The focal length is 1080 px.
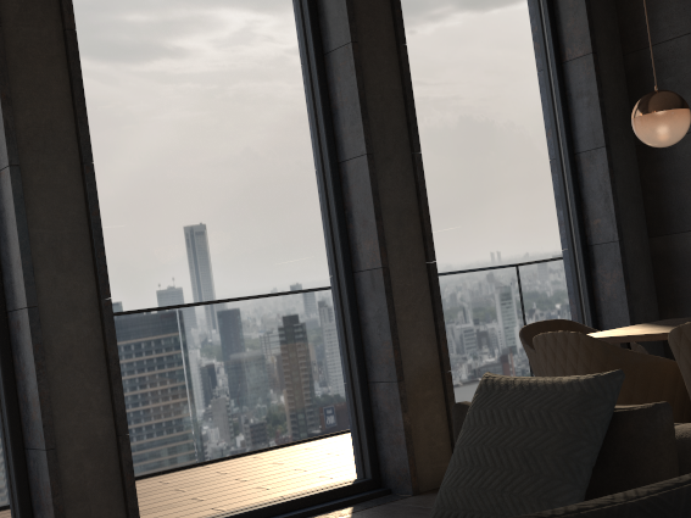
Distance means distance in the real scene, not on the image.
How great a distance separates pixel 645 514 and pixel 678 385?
8.95ft

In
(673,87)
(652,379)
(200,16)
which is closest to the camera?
(652,379)

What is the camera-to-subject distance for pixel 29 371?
4533 millimetres

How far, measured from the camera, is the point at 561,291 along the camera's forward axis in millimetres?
6849

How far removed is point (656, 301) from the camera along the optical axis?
6.98 metres

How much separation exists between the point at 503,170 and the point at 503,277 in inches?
26.3

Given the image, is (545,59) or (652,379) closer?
(652,379)

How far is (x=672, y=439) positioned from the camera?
2.70m

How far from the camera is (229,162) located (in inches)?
217

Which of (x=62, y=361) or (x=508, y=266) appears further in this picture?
(x=508, y=266)

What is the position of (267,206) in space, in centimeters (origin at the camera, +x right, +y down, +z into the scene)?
(-41, -27, 561)

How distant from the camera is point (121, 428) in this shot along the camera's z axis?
4674 millimetres

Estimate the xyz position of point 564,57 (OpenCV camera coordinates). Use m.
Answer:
(1.42, -1.30, 7.01)

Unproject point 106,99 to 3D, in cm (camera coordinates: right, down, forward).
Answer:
(-114, -76, 514)

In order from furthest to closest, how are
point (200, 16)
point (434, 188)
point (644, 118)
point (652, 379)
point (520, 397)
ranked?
1. point (434, 188)
2. point (200, 16)
3. point (644, 118)
4. point (652, 379)
5. point (520, 397)

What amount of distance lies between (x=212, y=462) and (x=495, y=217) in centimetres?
240

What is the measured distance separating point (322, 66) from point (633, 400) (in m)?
2.80

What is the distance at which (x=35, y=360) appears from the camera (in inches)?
177

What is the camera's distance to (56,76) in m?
4.72

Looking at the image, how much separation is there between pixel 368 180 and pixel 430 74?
107 cm

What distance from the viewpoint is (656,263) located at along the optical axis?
6967mm

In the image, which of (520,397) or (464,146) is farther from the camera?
(464,146)

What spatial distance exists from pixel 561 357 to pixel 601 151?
3148 millimetres
